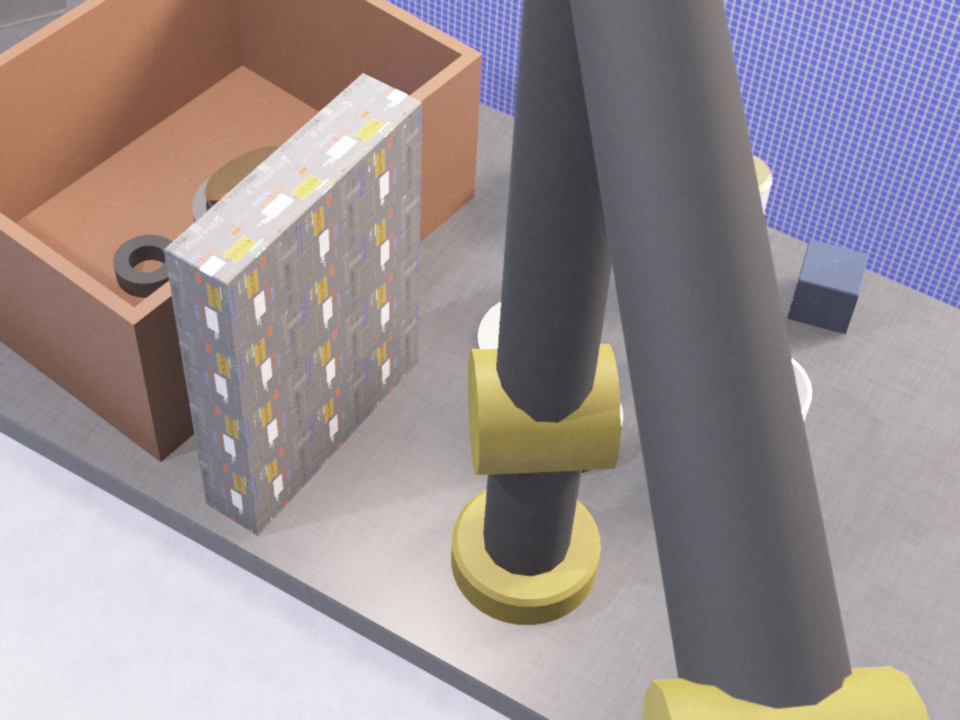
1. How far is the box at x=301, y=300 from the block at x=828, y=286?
approx 0.49 m
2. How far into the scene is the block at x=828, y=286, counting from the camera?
Estimated at 1.35 m.
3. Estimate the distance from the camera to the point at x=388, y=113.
Approximately 1.11 m.
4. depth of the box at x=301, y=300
Estimated at 1.10 m.
